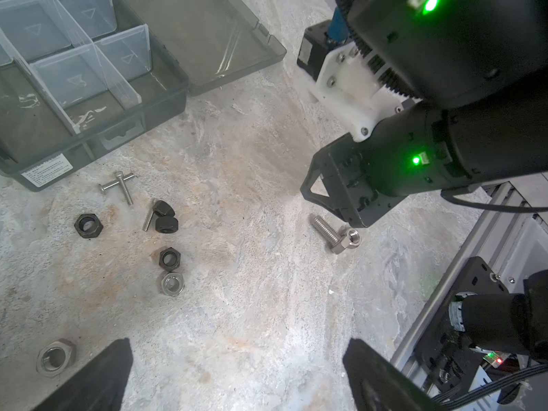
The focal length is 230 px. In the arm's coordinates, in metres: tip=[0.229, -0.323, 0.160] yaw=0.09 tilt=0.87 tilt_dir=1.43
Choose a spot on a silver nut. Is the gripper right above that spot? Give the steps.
Silver nut: pixel (56, 356)
Where the gripper would land: (199, 329)
Offset right in the picture ≈ -0.116 m
Offset up in the picture ≈ -0.016 m
Picture right, in the arm's axes = (cos(yaw), sin(yaw)) = (cos(0.09), sin(0.09)) = (0.996, 0.090)
Picture up, in the arm's axes = (-sin(yaw), cos(yaw)) = (-0.090, 0.996)
Move = offset right × picture right + offset up × picture up = -0.116 × (0.996, 0.090) + (-0.016) × (-0.090, 0.996) = (-0.114, -0.026) m
New position = tip + move = (0.229, -0.323) + (-0.114, -0.026) = (0.115, -0.349) m
Distance to move = √((-0.114)² + (-0.026)²) = 0.117 m
Lined up (within 0.02 m)? 0.117 ≥ 0.02, so no
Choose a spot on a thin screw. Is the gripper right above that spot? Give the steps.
Thin screw: pixel (129, 176)
Where the gripper would land: (199, 329)
Offset right in the picture ≈ -0.083 m
Offset up in the picture ≈ 0.144 m
Picture right, in the arm's axes = (cos(yaw), sin(yaw)) = (cos(0.09), sin(0.09)) = (0.996, 0.090)
Picture up, in the arm's axes = (-sin(yaw), cos(yaw)) = (-0.090, 0.996)
Move = offset right × picture right + offset up × picture up = -0.083 × (0.996, 0.090) + 0.144 × (-0.090, 0.996) = (-0.096, 0.136) m
New position = tip + move = (0.229, -0.323) + (-0.096, 0.136) = (0.133, -0.187) m
Distance to move = √((-0.096)² + 0.136²) = 0.166 m
Lined up (within 0.02 m)? 0.166 ≥ 0.02, so no
